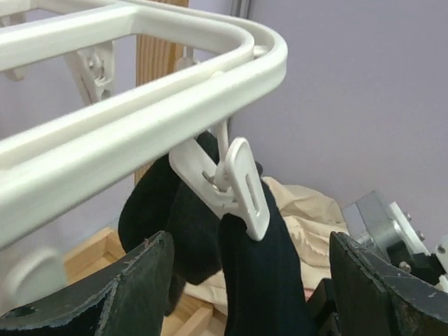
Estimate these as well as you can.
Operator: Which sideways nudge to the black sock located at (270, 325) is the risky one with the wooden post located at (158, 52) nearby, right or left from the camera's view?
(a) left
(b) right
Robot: (a)
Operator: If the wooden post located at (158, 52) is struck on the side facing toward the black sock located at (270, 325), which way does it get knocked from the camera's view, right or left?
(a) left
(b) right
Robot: (a)
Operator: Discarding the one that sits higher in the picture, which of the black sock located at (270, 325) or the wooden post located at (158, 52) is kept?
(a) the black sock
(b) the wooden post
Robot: (a)
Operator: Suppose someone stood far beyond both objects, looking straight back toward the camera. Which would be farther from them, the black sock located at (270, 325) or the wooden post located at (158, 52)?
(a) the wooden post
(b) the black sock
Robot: (b)
